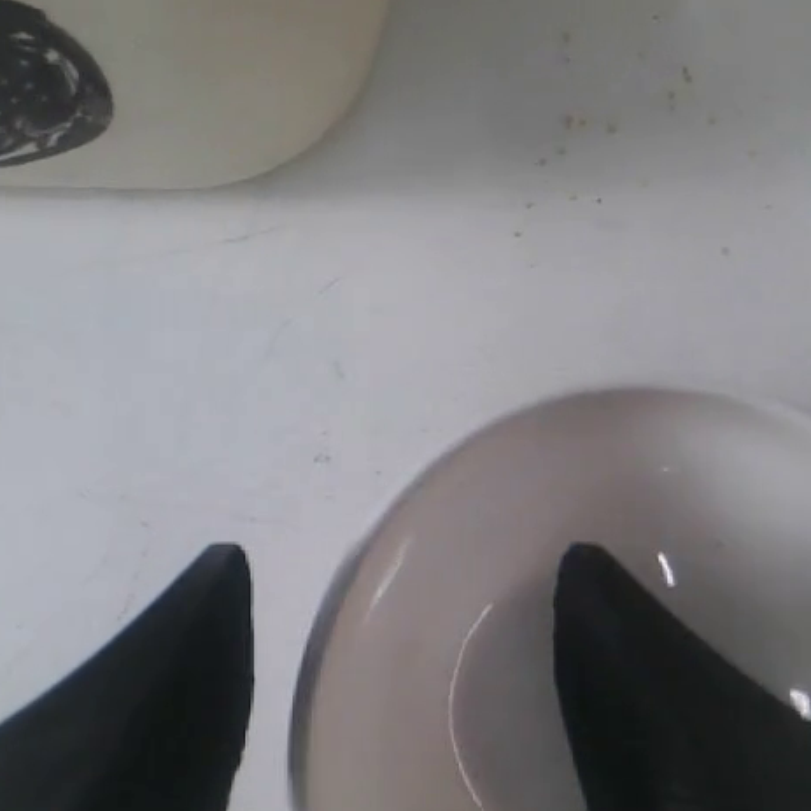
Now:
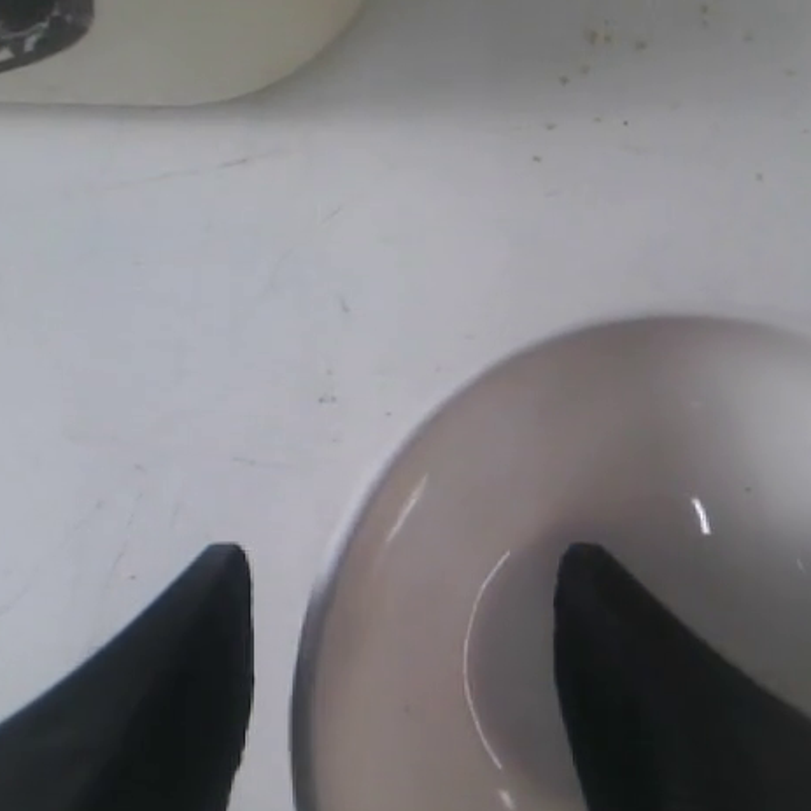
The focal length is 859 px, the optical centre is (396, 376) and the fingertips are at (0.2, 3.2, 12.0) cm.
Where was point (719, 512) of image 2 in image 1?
[683, 566]
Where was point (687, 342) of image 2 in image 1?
[656, 412]
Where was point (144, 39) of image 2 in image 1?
[158, 133]
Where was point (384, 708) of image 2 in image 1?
[371, 746]
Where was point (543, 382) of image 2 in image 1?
[527, 444]
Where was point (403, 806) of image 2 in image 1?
out of view
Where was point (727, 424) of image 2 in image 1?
[691, 485]
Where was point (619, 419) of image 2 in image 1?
[593, 479]
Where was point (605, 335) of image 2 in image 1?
[584, 403]
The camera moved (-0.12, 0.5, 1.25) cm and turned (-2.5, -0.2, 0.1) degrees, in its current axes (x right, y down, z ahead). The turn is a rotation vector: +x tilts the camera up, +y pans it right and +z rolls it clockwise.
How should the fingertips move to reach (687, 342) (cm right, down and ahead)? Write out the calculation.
Match in image 1: (656, 412)
Lens distortion: small
Corrected for the turn = (656, 412) rotated by (2.5, 0.2, -0.1) degrees = (659, 374)
Parallax in y = 374 - 342 = 32 px
Pixels from centre = 374 - 376 = -2 px
Depth = (focal length * move down - pixels from centre * move ahead) / parallax = (859 * 0.5 - (-2) * 1.25) / 32 = (429.5 - (-2.5)) / 32 = 432 / 32 = 13.5 cm
Right of the camera = (x - centre x) * depth / focal length = (687 - 396) * 13.5 / 859 = 4.6 cm
Down from the camera = (y - centre y) * depth / focal length = (342 - 376) * 13.5 / 859 = -0.5 cm
Offset = (right, down, depth) - fingertips = (4.6, -0.5, 13.5) - (0.2, 3.2, 12.0) = (4.4, -3.7, 1.5) cm
Between the fingers? no
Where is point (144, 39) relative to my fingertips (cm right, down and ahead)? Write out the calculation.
Match in image 1: (158, 133)
Lens distortion: small
Corrected for the turn = (158, 133) rotated by (2.5, 0.2, -0.1) degrees = (158, 93)
Parallax in y = 93 - 39 = 54 px
Pixels from centre = 93 - 376 = -283 px
Depth = (focal length * move down - pixels from centre * move ahead) / parallax = (859 * 0.5 - (-283) * 1.25) / 54 = (429.5 - (-353.75)) / 54 = 783.25 / 54 = 14.5 cm
Right of the camera = (x - centre x) * depth / focal length = (144 - 396) * 14.5 / 859 = -4.3 cm
Down from the camera = (y - centre y) * depth / focal length = (39 - 376) * 14.5 / 859 = -5.7 cm
Offset = (right, down, depth) - fingertips = (-4.3, -5.7, 14.5) - (0.2, 3.2, 12.0) = (-4.5, -8.9, 2.5) cm
Between the fingers? no
